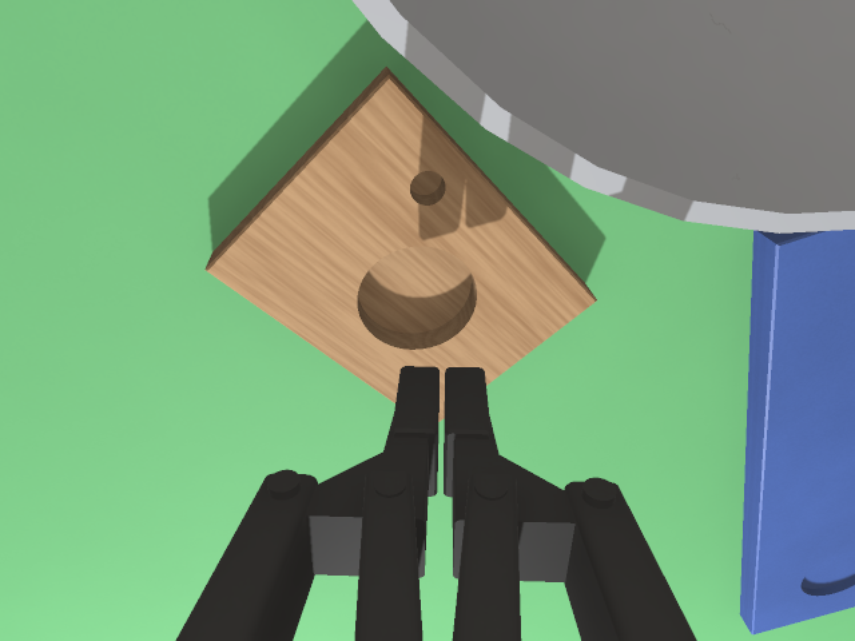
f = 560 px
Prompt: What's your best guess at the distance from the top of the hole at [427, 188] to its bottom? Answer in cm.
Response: 0.6 cm.

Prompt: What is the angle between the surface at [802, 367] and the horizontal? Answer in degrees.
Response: 0°.

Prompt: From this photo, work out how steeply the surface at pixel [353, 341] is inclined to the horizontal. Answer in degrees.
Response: 0°.

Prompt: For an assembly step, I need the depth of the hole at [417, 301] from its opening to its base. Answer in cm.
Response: 0.7 cm.

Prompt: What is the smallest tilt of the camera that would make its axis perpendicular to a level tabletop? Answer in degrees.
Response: 34°.

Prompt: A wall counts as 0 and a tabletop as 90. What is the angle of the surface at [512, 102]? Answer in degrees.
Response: 27°.

